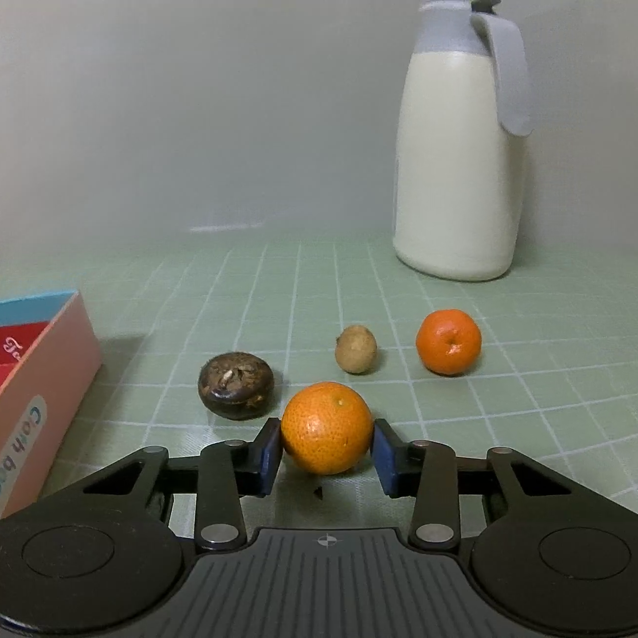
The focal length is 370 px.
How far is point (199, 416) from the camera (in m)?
0.184
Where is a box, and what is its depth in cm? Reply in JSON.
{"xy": [26, 388], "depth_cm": 13.2}
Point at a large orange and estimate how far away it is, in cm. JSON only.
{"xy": [326, 421], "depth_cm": 12.7}
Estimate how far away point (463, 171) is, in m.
0.255
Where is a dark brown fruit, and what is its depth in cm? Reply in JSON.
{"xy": [236, 382], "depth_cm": 17.5}
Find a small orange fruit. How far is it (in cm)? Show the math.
Position in the image: (449, 335)
Endpoints: (415, 342), (481, 342)
Span in pixels = 481 - 415 = 66 px
True span ~ 3.7 cm
Distance from the camera = focal length * true span / span in pixels = 370 * 3.7 / 66 = 20.7 cm
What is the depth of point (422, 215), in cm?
29.4
